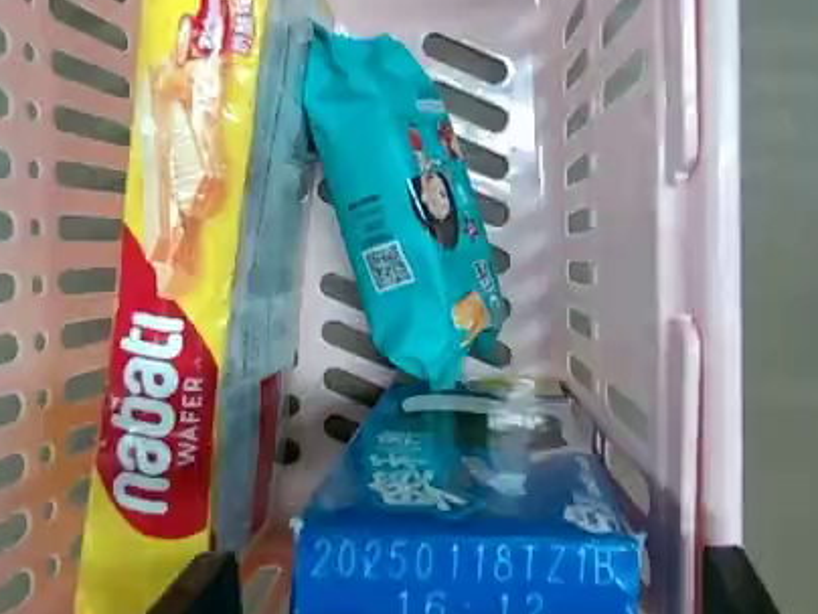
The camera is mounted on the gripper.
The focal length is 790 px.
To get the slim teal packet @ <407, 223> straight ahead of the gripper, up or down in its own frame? Move the gripper up.
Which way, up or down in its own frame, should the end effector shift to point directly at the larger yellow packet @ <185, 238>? You'd move up.
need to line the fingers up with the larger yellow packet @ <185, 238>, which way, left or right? My answer: left.
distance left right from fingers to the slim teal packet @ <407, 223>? 29mm left.
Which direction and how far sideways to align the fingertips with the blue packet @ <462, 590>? That's 1mm left.
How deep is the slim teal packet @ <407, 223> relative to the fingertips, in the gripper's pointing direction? Around 107mm to go.
